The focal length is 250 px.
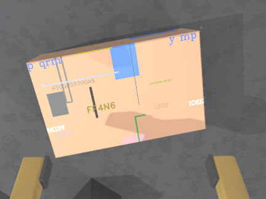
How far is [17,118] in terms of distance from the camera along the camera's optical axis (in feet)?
0.683

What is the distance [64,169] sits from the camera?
229 mm

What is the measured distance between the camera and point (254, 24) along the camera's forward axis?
0.683 ft

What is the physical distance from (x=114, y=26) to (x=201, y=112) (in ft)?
0.305

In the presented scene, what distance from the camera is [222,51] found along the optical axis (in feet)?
0.695

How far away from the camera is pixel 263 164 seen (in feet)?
0.829

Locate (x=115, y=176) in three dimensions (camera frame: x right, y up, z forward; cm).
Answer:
(-1.7, -7.3, 23.7)

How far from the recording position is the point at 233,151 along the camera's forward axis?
0.800 ft

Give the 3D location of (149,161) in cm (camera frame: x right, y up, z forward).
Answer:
(1.6, -5.9, 23.7)

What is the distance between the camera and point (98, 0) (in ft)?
0.618

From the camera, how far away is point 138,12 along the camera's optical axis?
194 millimetres
